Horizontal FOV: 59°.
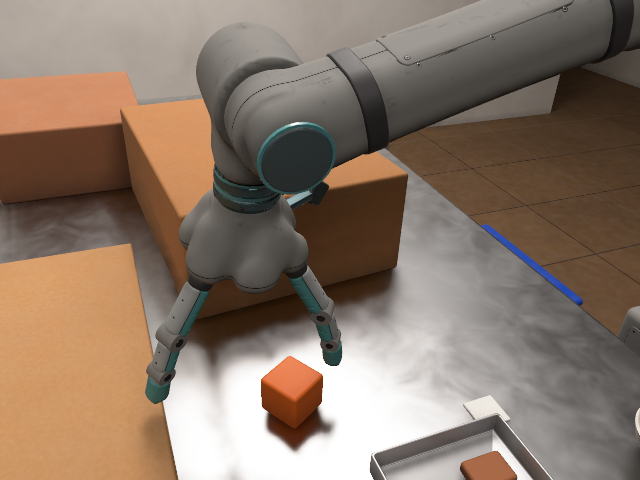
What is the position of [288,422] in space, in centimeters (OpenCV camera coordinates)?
(-3.3, 19.3, 59.3)

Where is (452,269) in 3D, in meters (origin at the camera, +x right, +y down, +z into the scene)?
(0.203, 0.045, 0.862)

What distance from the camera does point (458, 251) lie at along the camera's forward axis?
2.975 feet

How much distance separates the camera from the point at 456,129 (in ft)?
13.032

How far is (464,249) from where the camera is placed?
91.3 cm

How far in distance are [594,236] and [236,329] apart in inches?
98.34

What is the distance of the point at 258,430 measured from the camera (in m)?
0.592

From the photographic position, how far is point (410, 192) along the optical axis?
3.552 ft

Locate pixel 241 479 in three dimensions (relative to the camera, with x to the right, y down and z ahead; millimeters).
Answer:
(-76, 231, 542)

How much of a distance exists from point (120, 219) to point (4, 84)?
460mm

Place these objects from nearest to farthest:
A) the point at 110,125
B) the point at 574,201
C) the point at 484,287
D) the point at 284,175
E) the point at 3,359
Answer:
the point at 284,175, the point at 3,359, the point at 484,287, the point at 110,125, the point at 574,201

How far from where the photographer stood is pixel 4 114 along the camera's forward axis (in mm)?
1003

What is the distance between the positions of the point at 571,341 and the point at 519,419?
6.65 inches

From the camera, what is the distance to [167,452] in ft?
1.702

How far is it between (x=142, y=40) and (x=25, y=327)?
8.879ft

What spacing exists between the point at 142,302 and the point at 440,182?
8.875ft

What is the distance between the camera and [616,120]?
4.254 m

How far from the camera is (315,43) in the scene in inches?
133.06

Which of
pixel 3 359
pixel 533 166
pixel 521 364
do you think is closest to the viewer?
pixel 3 359

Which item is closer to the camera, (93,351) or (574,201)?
(93,351)

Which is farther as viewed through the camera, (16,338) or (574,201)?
(574,201)

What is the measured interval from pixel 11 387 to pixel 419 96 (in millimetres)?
502

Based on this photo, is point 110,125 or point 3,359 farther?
point 110,125
